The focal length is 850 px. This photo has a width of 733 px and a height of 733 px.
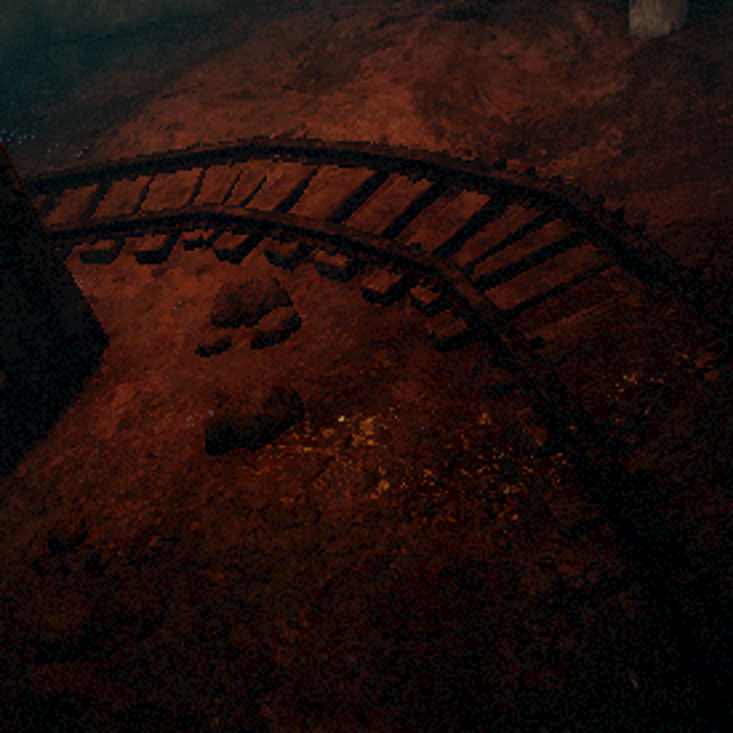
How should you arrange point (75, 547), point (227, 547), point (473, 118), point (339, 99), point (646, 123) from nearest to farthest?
point (227, 547)
point (75, 547)
point (646, 123)
point (473, 118)
point (339, 99)

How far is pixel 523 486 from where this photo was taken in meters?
3.21

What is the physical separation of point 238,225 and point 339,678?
2.95m

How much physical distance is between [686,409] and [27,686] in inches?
100

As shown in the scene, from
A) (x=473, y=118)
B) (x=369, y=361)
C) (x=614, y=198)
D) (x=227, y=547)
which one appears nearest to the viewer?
(x=227, y=547)

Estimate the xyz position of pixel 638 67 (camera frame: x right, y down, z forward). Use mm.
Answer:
(1582, -1722, 5376)

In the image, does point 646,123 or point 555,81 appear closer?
point 646,123

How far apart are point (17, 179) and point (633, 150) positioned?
10.4 feet

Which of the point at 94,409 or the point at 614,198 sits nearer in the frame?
the point at 94,409

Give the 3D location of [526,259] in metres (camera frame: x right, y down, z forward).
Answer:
(0.74, -0.48, 4.16)

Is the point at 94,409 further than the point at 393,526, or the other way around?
the point at 94,409

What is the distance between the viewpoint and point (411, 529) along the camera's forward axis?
3.20 m

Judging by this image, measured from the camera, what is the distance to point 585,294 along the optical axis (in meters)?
3.85

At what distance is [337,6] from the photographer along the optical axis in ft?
23.4

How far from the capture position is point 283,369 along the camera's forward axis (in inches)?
159

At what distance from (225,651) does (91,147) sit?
192 inches

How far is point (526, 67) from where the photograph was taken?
5.68 m

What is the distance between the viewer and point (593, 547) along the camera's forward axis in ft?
9.62

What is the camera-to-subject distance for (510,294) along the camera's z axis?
3963 millimetres

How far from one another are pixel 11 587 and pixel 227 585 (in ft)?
3.53

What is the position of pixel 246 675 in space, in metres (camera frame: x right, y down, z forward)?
(-0.41, 1.07, 2.82)

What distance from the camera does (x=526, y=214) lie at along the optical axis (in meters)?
4.39

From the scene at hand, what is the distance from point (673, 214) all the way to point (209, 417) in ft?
7.69
